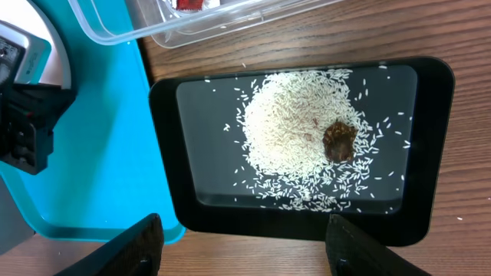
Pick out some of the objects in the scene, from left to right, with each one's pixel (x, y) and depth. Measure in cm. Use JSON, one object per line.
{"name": "black mechanical device", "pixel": [30, 109], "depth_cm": 21.6}
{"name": "blue plastic tray", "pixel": [105, 173], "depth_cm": 35.6}
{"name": "black rectangular tray", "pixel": [193, 117], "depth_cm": 29.3}
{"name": "white rice pile", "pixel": [285, 121], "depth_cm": 26.5}
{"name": "dark brown lump", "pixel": [339, 138], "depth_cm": 24.3}

